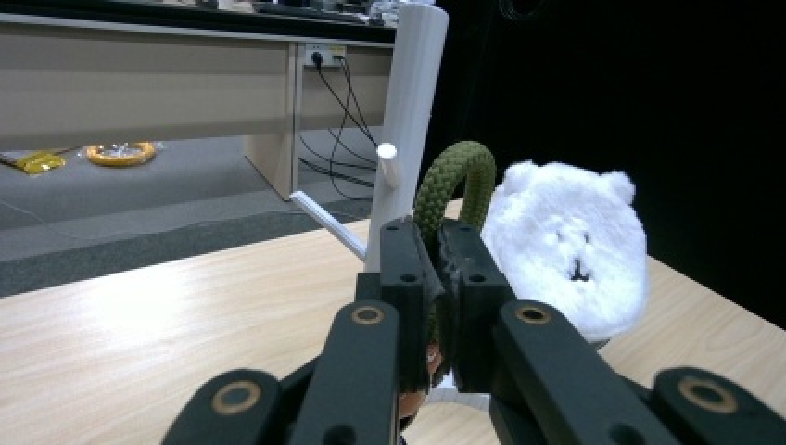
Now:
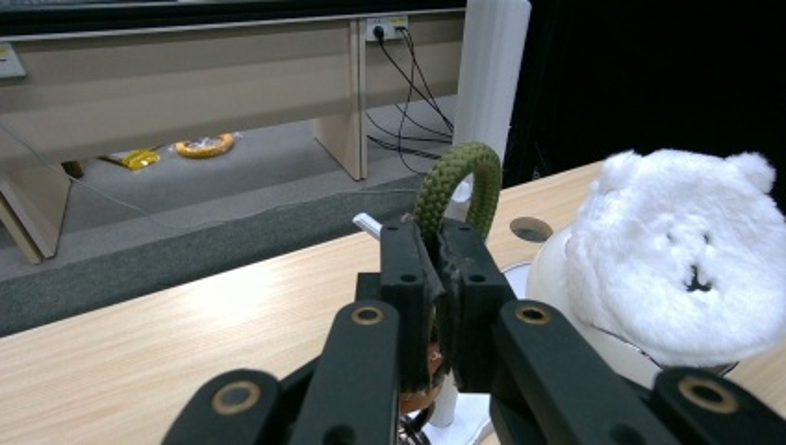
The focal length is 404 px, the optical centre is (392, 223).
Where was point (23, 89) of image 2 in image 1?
out of view
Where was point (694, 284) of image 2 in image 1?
[576, 274]
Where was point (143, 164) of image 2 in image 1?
[44, 168]
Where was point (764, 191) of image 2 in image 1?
[628, 203]
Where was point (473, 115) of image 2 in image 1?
[399, 102]
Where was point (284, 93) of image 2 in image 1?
[216, 106]
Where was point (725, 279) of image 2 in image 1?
[600, 271]
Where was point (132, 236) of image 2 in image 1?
[22, 246]
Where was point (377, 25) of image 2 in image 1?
[316, 50]
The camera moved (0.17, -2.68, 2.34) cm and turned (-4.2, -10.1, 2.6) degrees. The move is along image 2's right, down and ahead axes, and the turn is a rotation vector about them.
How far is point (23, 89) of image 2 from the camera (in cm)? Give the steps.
In image 1: out of view, so can't triangulate
Depth ~ 107.2 cm
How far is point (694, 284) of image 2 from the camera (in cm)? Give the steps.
In image 1: (576, 274)
Lens distortion: small
Without the rotation = (576, 274) rotated by (4.2, 10.1, -2.6) degrees = (671, 237)
Disparity in y = 237 - 284 = -47 px
Pixels from centre = 237 - 223 = 14 px
Depth = (focal length * move down - pixels from centre * move ahead) / disparity = (404 * (-2.68) - 14 * 2.34) / (-47) = (-1082.72 - 32.76) / (-47) = -1115.48 / (-47) = 23.7 cm
